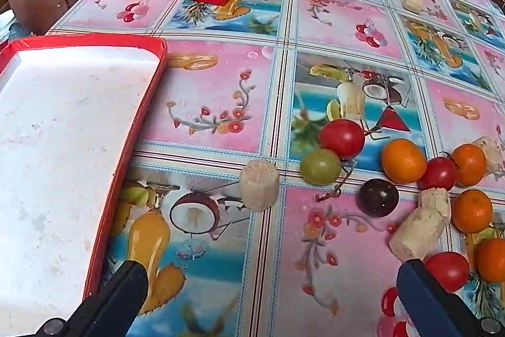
Q1. If this photo were rotated 90 degrees clockwise, would the red tomato near (448, 267) be below or above the green grape near (320, 167)? Return JSON.
A1. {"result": "below"}

Q2. Looking at this photo, which side of the red tomato near (448, 267) holds the green grape near (320, 167), left or right? Return JSON.
A2. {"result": "left"}

Q3. Tearing strips off a print of this image starting at its top, which of the red tomato near (448, 267) or the green grape near (320, 167) is torn away first? Return JSON.
A3. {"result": "the green grape"}

